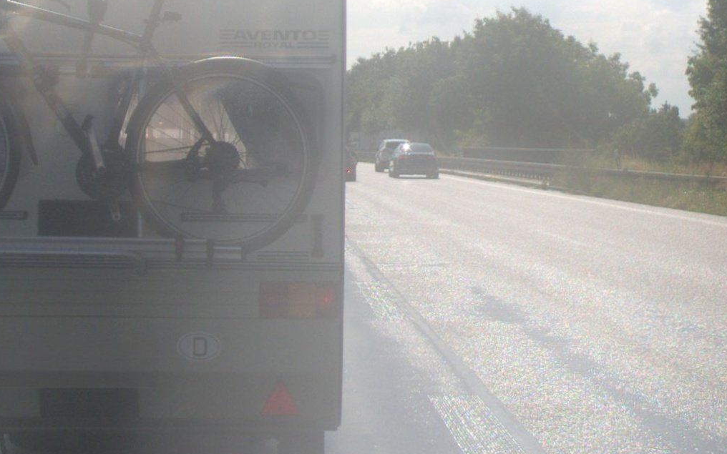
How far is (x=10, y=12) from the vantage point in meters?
8.88

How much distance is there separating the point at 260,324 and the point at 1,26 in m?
1.46

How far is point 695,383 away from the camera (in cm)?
1541

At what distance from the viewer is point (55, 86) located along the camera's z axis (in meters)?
8.88

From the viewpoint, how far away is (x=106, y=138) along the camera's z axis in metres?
8.94

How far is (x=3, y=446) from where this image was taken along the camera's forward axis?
969 cm

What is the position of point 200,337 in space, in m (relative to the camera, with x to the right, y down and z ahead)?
(-0.61, 0.41, 9.13)

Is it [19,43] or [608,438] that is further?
[608,438]

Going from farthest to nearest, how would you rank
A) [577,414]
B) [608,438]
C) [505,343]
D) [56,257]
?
[505,343] > [577,414] > [608,438] > [56,257]

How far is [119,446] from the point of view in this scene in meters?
9.57

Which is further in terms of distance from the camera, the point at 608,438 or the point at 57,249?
the point at 608,438

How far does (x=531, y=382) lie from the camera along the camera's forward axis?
1549 cm

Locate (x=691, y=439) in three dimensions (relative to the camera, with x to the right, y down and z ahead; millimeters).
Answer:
(1674, 1079, 12593)

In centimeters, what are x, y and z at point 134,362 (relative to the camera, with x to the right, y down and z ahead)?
(-86, 51, 925)

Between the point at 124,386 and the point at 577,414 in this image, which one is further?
the point at 577,414

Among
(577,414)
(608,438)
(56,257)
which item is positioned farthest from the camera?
(577,414)

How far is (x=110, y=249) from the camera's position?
8870mm

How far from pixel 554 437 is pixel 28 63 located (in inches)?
186

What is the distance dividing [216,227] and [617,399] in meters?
6.06

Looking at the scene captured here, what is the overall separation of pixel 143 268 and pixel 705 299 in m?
15.5

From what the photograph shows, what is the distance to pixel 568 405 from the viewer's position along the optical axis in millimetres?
14102

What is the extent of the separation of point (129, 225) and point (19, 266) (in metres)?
0.46

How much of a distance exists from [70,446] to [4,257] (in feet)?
3.90
